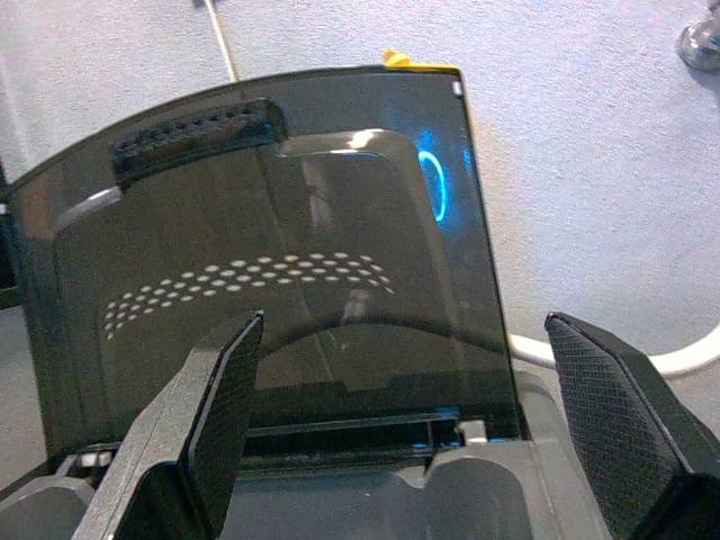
Weighing pixel (137,279) against pixel (595,448) for camera distance, the nearer is pixel (595,448).
As far as I can tell, the lid located at (271,259) is 36.4 cm from the camera.
Pixel (342,312) has a depth from the camera of 35.8 cm.
